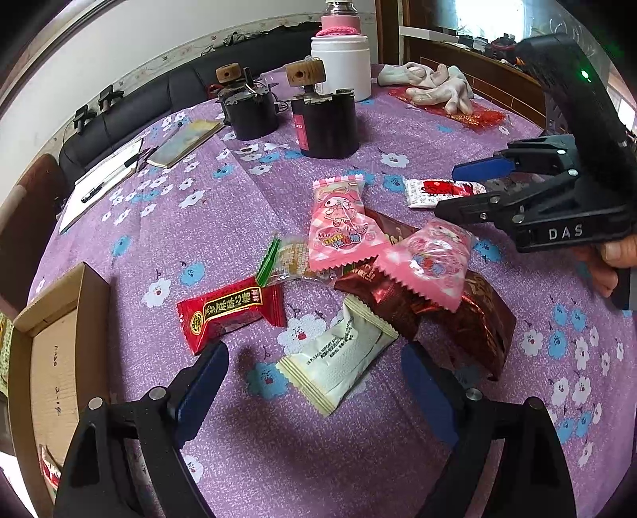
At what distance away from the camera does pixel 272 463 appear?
9.4 cm

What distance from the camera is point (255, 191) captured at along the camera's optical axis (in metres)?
0.189

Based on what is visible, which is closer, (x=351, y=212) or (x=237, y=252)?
(x=351, y=212)

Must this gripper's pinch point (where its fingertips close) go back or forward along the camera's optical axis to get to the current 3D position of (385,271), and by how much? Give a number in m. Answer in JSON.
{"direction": "back", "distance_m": 0.020}

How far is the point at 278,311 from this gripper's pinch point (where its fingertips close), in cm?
2.4

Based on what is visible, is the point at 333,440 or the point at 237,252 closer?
the point at 333,440

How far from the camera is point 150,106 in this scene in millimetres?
793

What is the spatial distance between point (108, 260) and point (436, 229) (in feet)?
0.902

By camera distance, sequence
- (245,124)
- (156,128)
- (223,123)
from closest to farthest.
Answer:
(245,124) < (223,123) < (156,128)

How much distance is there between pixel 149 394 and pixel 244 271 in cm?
10.1

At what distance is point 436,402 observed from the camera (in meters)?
0.072

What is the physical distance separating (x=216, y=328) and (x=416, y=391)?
0.347 ft

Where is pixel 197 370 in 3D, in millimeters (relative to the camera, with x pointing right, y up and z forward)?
(-47, -38, 84)

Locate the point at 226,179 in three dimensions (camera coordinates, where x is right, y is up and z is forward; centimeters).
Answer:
(-8.4, 9.0, 20.8)

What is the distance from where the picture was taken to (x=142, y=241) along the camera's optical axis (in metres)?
0.183

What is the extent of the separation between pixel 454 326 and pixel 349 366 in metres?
0.056

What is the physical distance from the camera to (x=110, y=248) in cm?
18.6

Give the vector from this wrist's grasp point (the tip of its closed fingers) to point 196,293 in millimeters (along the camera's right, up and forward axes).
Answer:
(-78, 22, 18)

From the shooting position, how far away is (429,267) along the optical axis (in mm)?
101

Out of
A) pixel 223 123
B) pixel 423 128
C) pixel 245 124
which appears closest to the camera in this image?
pixel 423 128

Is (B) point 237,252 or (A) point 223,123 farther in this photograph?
(A) point 223,123

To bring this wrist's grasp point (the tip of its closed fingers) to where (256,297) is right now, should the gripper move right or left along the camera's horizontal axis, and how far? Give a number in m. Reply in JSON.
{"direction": "left", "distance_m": 0.030}

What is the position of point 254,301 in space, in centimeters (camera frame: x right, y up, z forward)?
(-3.1, -1.4, 12.2)

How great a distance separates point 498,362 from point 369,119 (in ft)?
0.836

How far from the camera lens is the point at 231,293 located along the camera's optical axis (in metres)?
0.127

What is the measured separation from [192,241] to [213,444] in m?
0.143

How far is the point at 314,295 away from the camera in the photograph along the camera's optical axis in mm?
140
